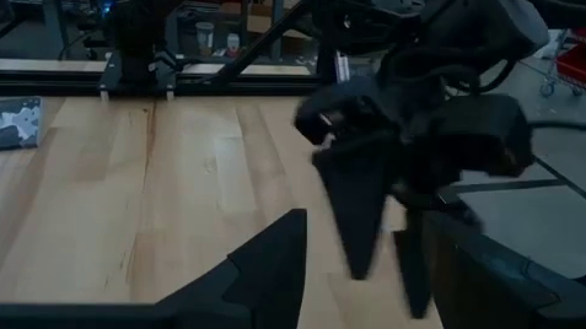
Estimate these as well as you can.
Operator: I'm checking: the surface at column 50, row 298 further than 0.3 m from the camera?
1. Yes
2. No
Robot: 1. Yes
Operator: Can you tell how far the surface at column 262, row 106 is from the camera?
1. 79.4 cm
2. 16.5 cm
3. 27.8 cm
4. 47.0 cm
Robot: 1. 79.4 cm
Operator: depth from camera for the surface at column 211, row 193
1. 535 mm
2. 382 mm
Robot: 1. 535 mm
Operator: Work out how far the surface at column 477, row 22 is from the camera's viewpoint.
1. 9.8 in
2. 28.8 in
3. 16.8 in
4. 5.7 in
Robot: 1. 9.8 in
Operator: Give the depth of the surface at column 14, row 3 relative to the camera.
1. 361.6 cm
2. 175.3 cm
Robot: 1. 361.6 cm
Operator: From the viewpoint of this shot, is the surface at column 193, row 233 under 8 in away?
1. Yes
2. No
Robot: 2. No
